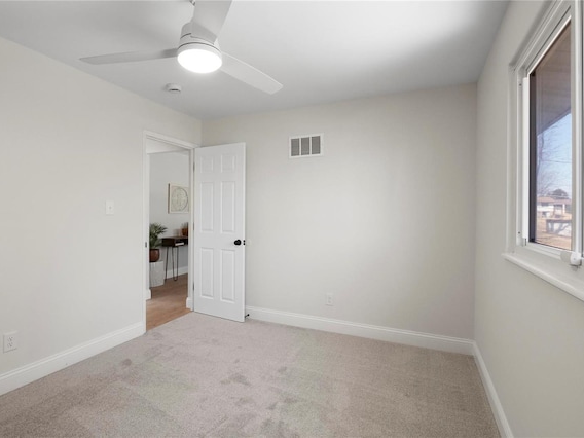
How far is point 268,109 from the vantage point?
3.50 metres

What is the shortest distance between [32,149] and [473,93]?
3640mm

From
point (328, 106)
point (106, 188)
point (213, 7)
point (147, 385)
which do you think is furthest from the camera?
point (328, 106)

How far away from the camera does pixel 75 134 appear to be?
99.5 inches

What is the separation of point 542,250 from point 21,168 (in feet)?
10.5

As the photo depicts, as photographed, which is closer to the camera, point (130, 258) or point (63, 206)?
point (63, 206)

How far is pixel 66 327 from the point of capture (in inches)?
97.8

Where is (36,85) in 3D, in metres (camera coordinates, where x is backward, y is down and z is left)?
(-2.26, -1.00, 1.93)

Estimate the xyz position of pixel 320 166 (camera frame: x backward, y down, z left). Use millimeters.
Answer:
(-3307, -575, -305)

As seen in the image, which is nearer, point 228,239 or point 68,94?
point 68,94

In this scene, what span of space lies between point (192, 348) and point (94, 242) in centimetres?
131

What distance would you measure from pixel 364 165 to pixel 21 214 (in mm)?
2912

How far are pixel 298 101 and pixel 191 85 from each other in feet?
3.56

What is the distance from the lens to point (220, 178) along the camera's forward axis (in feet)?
12.1

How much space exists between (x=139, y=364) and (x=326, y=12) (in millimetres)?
2924

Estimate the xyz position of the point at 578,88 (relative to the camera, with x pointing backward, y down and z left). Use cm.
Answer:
(-104, -44, -97)

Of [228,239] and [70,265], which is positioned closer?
[70,265]

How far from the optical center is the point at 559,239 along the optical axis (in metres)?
1.27

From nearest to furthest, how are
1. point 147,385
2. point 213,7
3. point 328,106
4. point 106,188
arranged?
point 213,7, point 147,385, point 106,188, point 328,106

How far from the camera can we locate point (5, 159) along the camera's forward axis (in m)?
2.09

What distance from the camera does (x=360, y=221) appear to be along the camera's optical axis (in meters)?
3.14

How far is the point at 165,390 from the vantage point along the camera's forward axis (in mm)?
2131

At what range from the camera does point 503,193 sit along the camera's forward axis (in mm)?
1814
